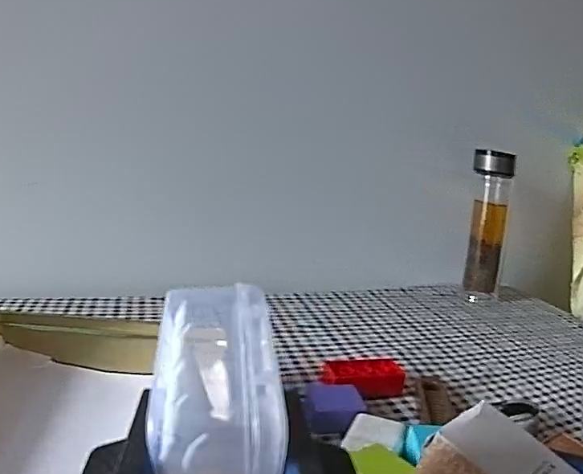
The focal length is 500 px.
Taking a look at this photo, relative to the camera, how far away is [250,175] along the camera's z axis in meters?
0.605

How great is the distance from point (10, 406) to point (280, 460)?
25.5cm

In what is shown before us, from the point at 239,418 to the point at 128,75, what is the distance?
21.06 inches

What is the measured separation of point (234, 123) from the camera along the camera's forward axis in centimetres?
58.8

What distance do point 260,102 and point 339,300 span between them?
0.262m

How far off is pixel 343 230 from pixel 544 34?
0.522m

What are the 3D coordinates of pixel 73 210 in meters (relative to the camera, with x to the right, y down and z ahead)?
(-0.257, -0.034, 0.542)

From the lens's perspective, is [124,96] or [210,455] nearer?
[210,455]

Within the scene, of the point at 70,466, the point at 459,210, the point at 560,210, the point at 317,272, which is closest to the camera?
the point at 70,466

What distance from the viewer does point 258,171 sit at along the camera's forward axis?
1.995ft

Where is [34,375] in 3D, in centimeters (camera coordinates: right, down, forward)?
(-18.3, 9.8, 30.6)

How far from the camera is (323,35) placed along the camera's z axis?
0.604 metres

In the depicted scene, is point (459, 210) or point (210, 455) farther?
point (459, 210)

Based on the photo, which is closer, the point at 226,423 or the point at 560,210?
the point at 226,423

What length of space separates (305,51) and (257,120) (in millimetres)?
113

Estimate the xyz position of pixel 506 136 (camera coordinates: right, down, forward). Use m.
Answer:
(0.350, -0.164, 0.729)

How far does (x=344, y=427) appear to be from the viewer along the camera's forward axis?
0.302 metres

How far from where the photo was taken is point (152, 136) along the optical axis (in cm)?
55.8

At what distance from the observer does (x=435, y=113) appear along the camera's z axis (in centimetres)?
67.8

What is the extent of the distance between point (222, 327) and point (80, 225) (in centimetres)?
50.3

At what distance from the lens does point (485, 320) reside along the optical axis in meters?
0.582

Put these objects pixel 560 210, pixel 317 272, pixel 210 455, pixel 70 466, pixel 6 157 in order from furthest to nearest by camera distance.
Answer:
1. pixel 560 210
2. pixel 317 272
3. pixel 6 157
4. pixel 70 466
5. pixel 210 455

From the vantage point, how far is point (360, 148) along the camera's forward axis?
647mm
